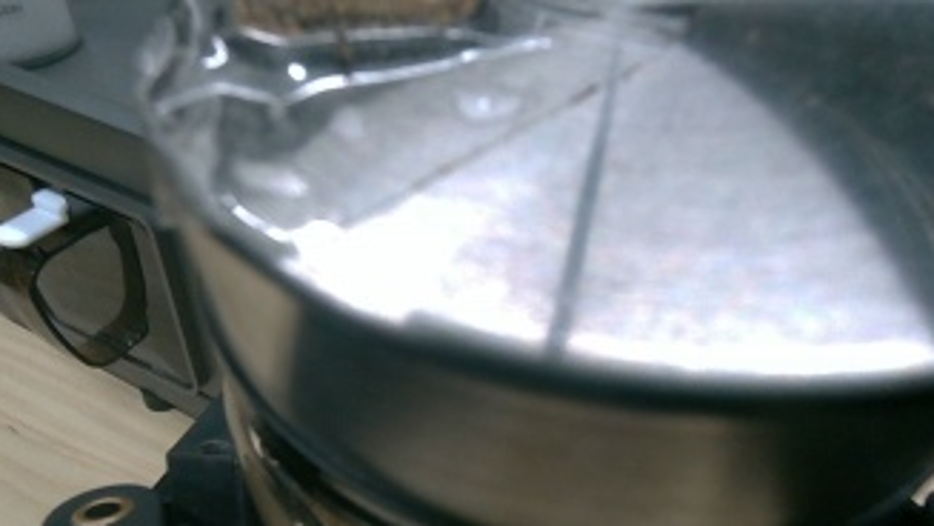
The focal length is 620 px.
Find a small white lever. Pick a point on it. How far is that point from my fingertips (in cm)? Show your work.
Where the fingertips would meet: pixel (499, 379), depth ~ 11.2 cm
Small white lever: pixel (29, 221), depth ~ 17.2 cm
Forward = object depth - fingertip depth = 17.2 - 11.2 = 6.0 cm
Right of the fingertips ~ -12.6 cm
Down from the fingertips ~ -4.0 cm
Distance = sqrt(forward**2 + right**2 + down**2) = sqrt(6.0**2 + (-12.6)**2 + (-4.0)**2) = 14.5 cm
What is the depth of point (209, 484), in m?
0.071
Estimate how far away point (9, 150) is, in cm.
18.5
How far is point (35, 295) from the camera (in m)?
0.182
